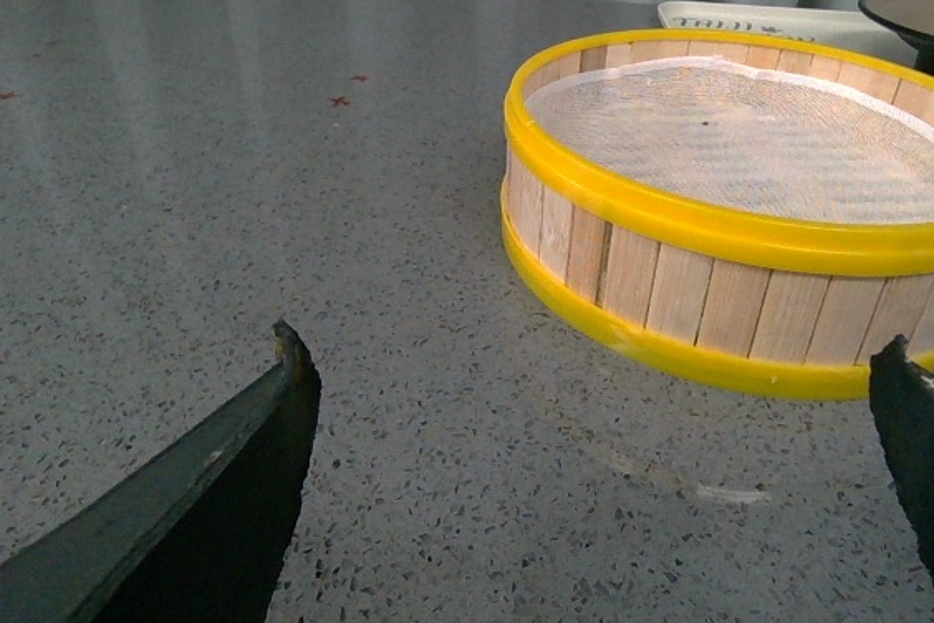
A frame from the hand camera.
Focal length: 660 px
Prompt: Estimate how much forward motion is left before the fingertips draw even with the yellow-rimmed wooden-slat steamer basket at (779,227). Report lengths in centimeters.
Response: 9.1 centimeters along the approach axis.

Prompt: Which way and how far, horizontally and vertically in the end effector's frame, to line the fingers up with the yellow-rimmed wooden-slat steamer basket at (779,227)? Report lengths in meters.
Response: You'd move 0.065 meters to the right and 0.026 meters down.

